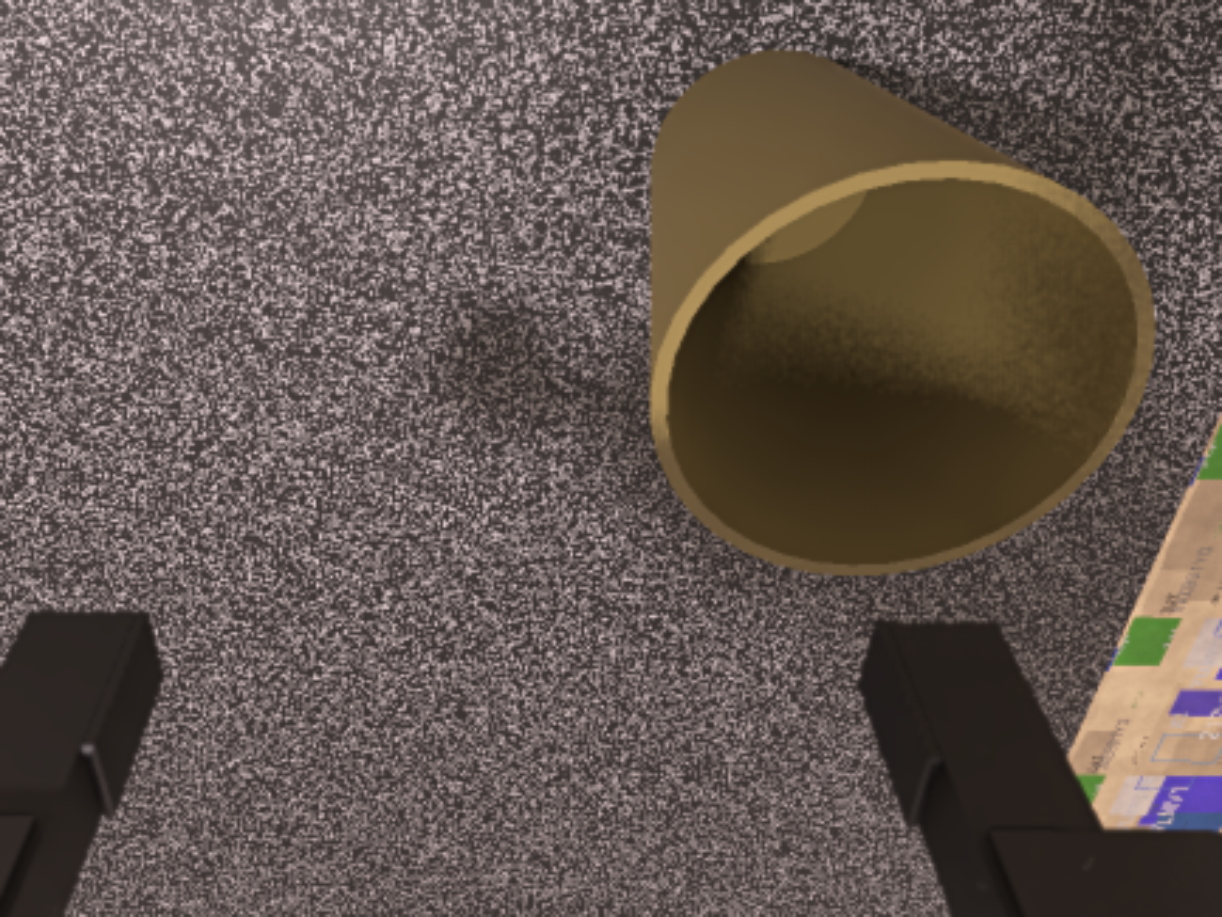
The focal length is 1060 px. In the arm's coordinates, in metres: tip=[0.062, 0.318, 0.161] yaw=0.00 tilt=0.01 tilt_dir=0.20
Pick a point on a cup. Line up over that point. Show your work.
Cup: pixel (876, 323)
Where the gripper would land: (506, 141)
Error right in the picture ≈ 0.092 m
Error up in the picture ≈ -0.031 m
Picture right, in the arm's axes = (cos(yaw), sin(yaw)) = (cos(0.00), sin(0.00)) = (1.000, 0.000)
Picture up, in the arm's axes = (-sin(yaw), cos(yaw)) = (0.000, 1.000)
Move = error right × picture right + error up × picture up = 0.092 × (1.000, 0.000) + (-0.031) × (0.000, 1.000) = (0.092, -0.031) m
Goal = tip + move = (0.062, 0.318) + (0.092, -0.031) = (0.154, 0.287) m
Distance to move = √(0.092² + (-0.031)²) = 0.097 m
Lined up already (within 0.02 m)? 0.097 ≥ 0.02, so no
